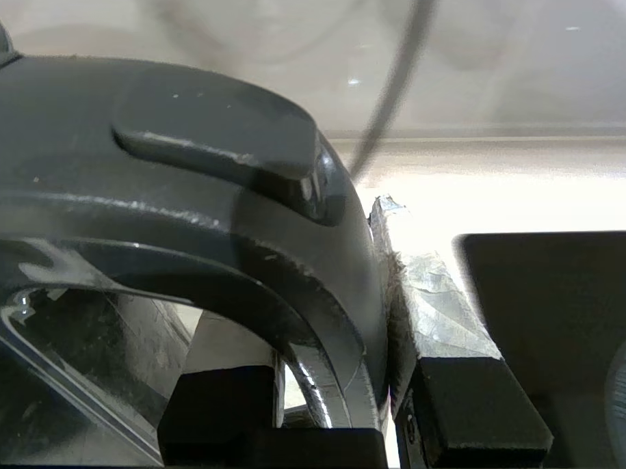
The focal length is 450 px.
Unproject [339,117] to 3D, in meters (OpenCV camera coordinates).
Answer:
(0.020, -0.091, 0.350)

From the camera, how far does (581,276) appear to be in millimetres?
352

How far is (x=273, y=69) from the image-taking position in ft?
1.022

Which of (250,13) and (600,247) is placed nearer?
(250,13)

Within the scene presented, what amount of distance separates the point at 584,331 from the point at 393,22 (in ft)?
0.824

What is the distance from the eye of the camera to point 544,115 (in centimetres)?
35.8

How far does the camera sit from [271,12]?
0.917ft

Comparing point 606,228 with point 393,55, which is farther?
point 606,228

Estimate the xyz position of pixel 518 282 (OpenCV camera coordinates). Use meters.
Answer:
(0.155, 0.036, 0.345)

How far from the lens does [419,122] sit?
14.02 inches

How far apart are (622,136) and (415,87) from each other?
0.189 m

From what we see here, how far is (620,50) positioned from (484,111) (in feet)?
0.297

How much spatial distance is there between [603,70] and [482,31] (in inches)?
3.99

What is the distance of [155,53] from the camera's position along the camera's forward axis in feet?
0.970

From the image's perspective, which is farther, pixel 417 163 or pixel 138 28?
pixel 417 163

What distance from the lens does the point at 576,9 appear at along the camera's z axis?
29.0 cm

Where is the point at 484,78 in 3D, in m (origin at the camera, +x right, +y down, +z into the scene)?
(0.123, -0.112, 0.328)

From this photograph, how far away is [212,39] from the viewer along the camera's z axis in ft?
0.954

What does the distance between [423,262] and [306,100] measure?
0.845ft

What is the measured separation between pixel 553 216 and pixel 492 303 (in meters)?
0.112

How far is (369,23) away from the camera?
290 millimetres
